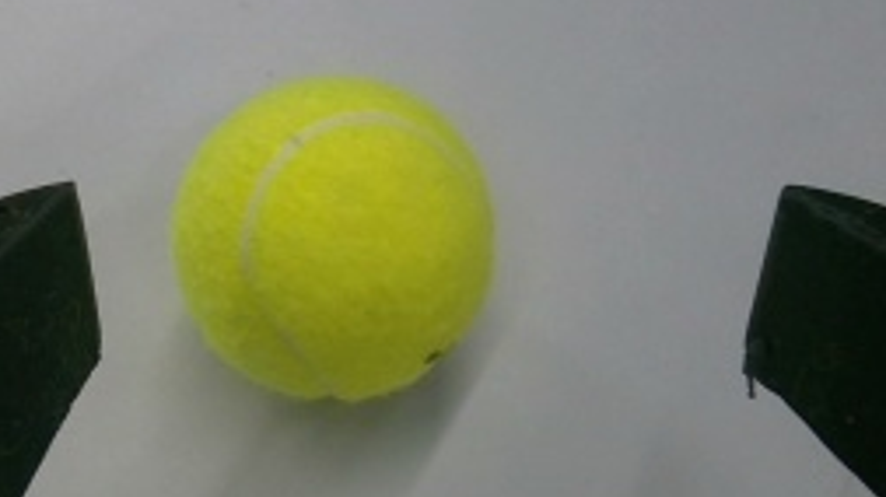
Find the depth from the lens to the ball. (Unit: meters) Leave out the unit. 0.128
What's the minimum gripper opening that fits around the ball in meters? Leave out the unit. 0.061
